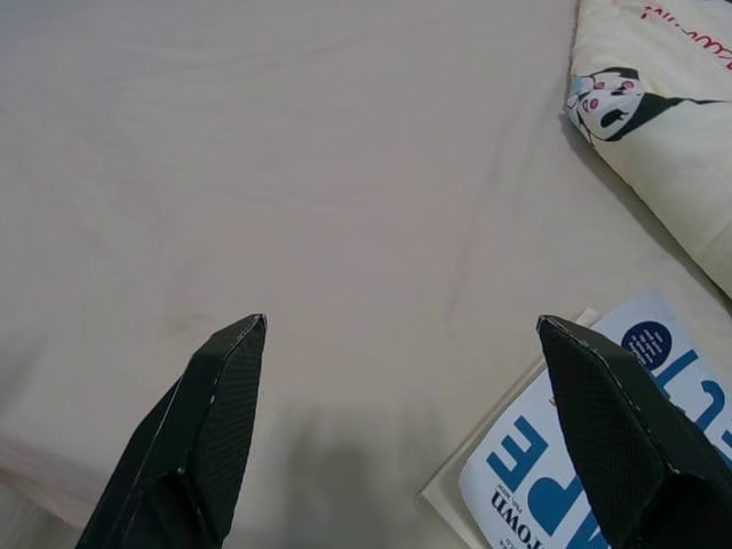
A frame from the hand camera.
Prompt: Is the camera closer to the spot at (436, 200) than to the spot at (187, 404)? Write 1 for yes and 0 for no.
Response: 0

Prompt: How far away does the blue-and-white booklet at (535, 461) sit from the point where this was shot?
Response: It's 28.4 centimetres away.

Prompt: Does the spot at (455, 220) lie beyond 20 centimetres of the camera? Write 1 for yes and 0 for no.
Response: 1

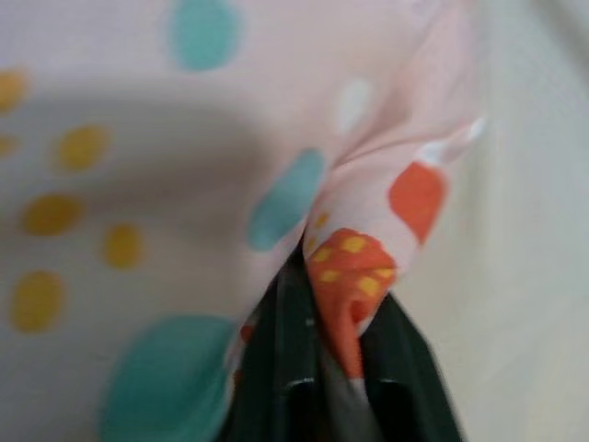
Prompt: Is the camera closer to the spot at (347, 276) than to the spot at (496, 243)? Write 1 for yes and 0 for no.
Response: 1

Prompt: How far away does the cover at (354, 267) sit from the point where this was shot?
Response: It's 7.2 centimetres away.

Prompt: Does the spot at (336, 272) lie beyond 6 centimetres of the camera? Write 1 for yes and 0 for no.
Response: 1

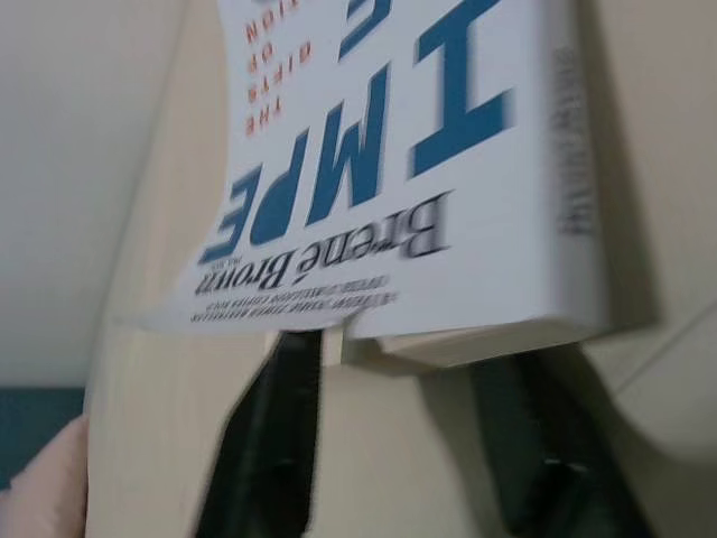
Prompt: Is the camera closer to the spot at (510, 343) than to the book at (392, 167)? Write 1 for yes and 0 for no.
Response: 1

Prompt: How far away does the spot at (304, 137) sit from the point where this was shot?
Response: It's 14.8 centimetres away.

Prompt: Does the spot at (496, 120) lie beyond 3 centimetres of the camera? Write 1 for yes and 0 for no.
Response: 1

